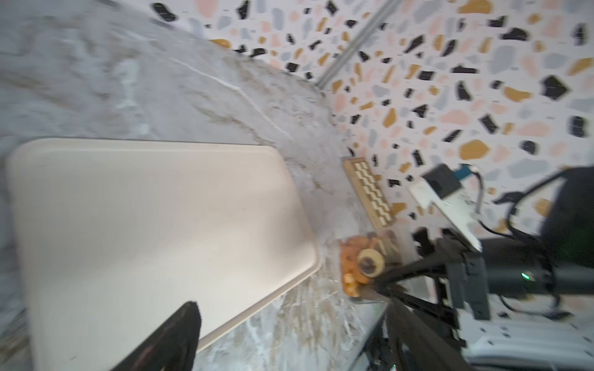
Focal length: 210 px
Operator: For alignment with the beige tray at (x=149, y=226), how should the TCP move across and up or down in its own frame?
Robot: The gripper should go 19cm to the left and 7cm down.
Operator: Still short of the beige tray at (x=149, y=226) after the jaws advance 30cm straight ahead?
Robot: Nope
